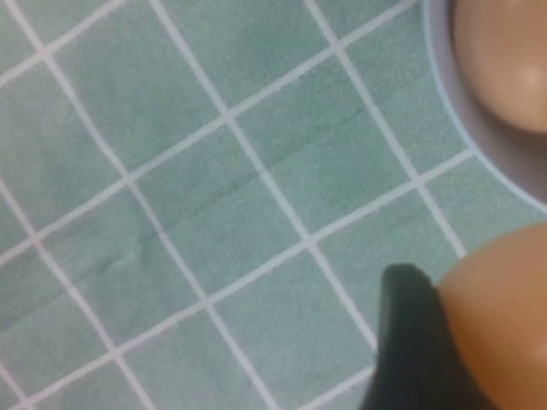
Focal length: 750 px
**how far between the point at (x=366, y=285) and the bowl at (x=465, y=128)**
76 mm.

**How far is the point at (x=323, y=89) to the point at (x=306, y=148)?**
19 mm.

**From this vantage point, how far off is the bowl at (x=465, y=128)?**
181 mm.

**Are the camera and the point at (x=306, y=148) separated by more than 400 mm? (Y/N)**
N.

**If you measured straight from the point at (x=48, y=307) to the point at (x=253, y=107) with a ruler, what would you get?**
100 mm.

